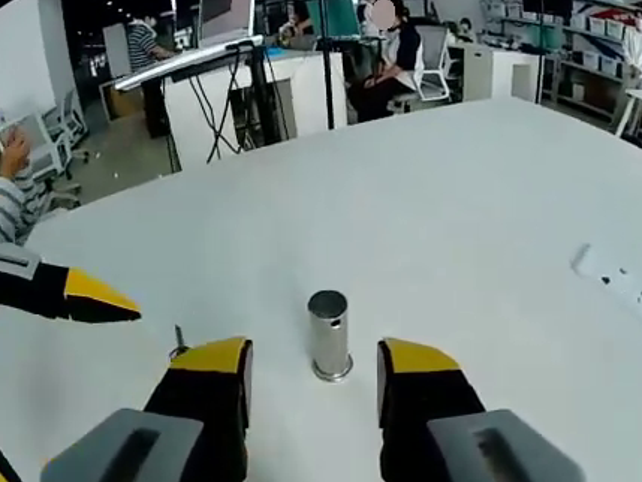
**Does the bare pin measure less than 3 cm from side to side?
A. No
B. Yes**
B

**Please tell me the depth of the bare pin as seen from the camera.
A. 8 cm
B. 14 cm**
B

